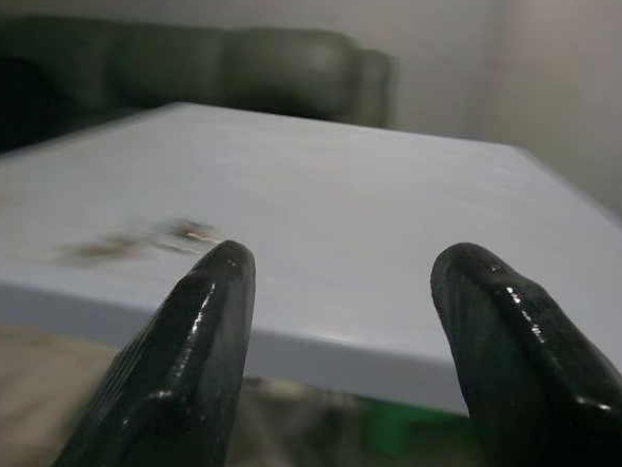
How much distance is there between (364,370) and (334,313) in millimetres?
41

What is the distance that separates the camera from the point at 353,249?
37.2cm

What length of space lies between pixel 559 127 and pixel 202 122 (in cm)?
74.9

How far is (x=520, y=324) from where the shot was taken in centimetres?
6.7

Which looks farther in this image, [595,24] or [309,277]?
[595,24]

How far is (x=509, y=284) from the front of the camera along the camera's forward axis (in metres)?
0.076

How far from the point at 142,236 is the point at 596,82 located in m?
0.877

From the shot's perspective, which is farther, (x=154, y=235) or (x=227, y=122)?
(x=227, y=122)

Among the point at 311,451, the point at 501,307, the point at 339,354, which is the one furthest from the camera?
the point at 311,451

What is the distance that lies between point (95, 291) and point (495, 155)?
721 mm

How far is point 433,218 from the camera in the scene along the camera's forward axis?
45.8 cm

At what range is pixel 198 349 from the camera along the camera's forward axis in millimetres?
62

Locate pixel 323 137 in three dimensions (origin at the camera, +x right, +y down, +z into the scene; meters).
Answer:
(0.024, -0.188, 0.842)

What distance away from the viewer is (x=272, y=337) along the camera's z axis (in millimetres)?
268

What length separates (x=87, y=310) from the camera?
291mm

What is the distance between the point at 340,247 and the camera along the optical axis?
0.375 meters

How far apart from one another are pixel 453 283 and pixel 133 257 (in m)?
0.290

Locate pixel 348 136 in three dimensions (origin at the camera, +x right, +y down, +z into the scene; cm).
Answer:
(7.4, -19.1, 84.8)

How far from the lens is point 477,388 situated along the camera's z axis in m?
0.078

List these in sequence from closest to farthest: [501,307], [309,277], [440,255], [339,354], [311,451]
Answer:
[501,307]
[440,255]
[339,354]
[309,277]
[311,451]

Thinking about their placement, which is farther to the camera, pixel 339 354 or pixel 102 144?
pixel 102 144

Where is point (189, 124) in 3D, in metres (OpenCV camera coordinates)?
(-0.246, -0.220, 0.867)
